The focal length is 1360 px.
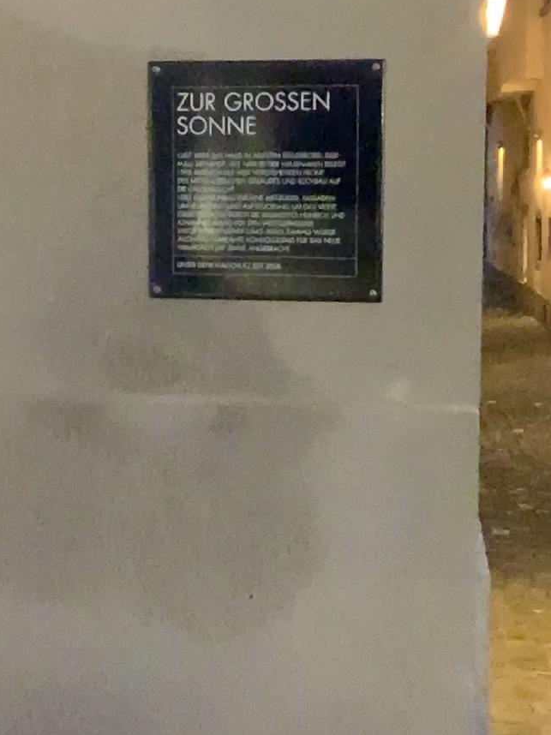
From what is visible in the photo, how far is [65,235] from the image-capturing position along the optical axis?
1.64 metres

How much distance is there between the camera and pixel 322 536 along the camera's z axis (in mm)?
1635

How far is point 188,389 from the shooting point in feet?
5.39

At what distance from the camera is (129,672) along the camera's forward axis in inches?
67.1

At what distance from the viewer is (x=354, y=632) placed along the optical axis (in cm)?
164

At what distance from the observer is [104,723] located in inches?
67.7

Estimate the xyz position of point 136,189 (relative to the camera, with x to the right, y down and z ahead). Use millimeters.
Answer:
(-166, -212, 1617)

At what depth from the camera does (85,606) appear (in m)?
1.71

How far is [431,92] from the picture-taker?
5.08 ft

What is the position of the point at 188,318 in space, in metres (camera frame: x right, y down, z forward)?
(-0.10, -0.06, 1.63)

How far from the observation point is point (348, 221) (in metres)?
1.58
